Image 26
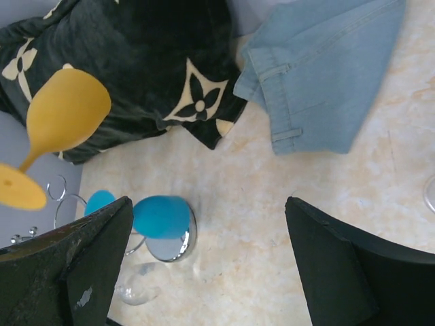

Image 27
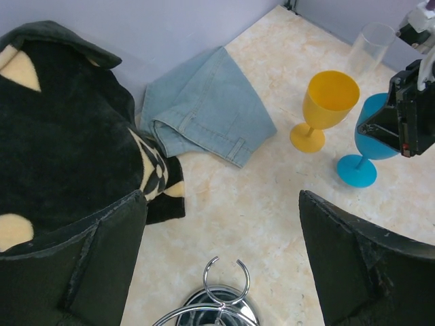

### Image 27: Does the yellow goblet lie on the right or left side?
right

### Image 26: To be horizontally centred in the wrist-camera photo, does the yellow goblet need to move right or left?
right

